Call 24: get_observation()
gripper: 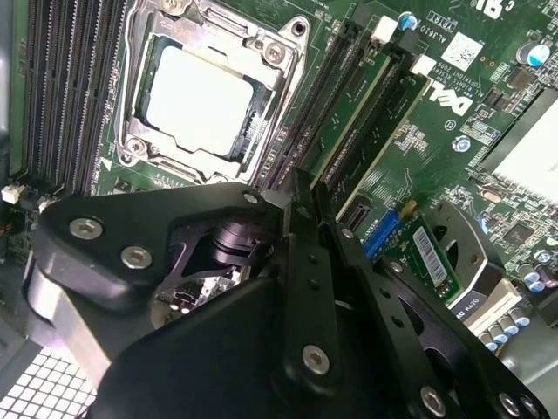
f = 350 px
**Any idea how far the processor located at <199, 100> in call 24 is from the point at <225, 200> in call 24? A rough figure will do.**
7 cm.

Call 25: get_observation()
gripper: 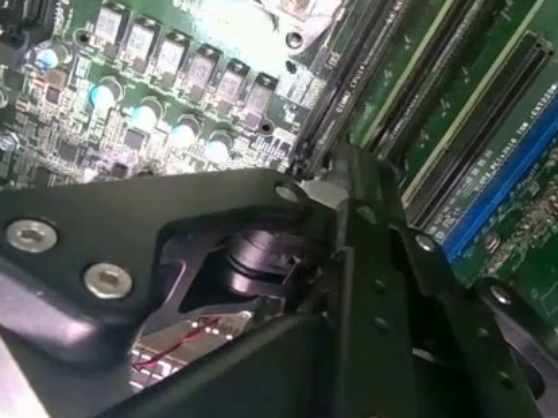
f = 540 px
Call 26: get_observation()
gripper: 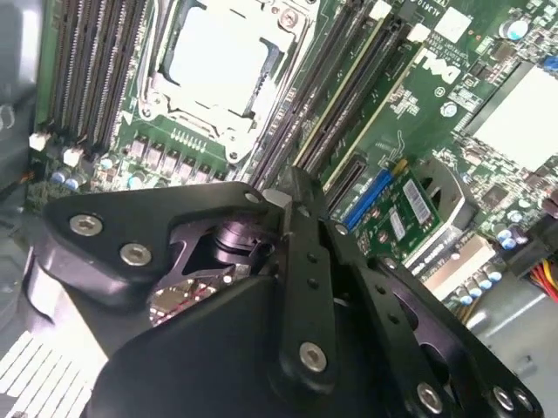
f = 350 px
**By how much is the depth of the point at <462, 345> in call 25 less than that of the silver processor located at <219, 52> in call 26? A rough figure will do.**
9 cm.

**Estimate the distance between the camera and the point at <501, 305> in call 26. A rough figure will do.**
24 cm.

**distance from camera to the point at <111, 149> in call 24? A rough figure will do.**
18 cm.

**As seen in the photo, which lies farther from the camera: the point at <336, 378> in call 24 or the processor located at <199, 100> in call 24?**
The processor located at <199, 100> in call 24.

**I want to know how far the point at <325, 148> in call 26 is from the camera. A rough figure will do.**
20 cm.

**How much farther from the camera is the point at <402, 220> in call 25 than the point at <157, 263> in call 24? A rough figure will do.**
6 cm.

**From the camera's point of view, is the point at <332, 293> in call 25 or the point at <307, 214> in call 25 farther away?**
The point at <307, 214> in call 25.

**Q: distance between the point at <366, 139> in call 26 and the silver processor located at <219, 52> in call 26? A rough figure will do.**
9 cm.

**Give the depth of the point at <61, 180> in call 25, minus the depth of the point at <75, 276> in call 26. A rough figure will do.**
14 cm.

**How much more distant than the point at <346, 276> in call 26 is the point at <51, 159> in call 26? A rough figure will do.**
12 cm.

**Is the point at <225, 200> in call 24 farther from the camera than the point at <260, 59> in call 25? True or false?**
False.

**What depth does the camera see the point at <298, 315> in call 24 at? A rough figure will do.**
7 cm.

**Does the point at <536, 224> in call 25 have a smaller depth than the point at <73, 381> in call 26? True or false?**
True.

